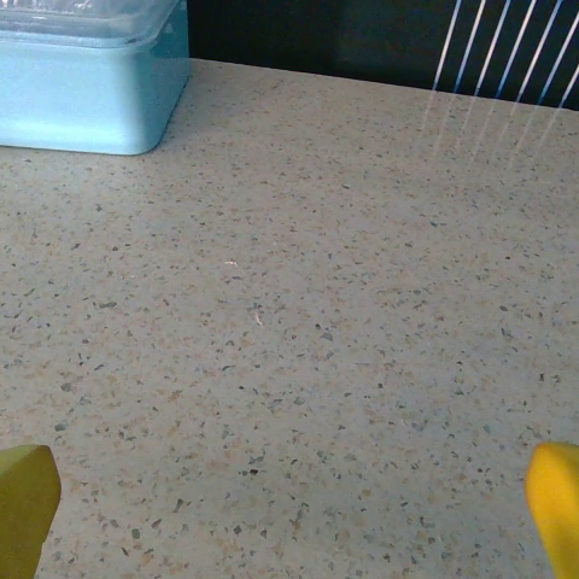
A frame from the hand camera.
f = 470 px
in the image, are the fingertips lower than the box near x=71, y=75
yes
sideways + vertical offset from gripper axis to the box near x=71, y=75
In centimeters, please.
left by 11.9 cm, up by 6.6 cm
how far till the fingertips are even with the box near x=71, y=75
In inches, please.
8.5 in
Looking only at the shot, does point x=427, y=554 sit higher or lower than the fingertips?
lower
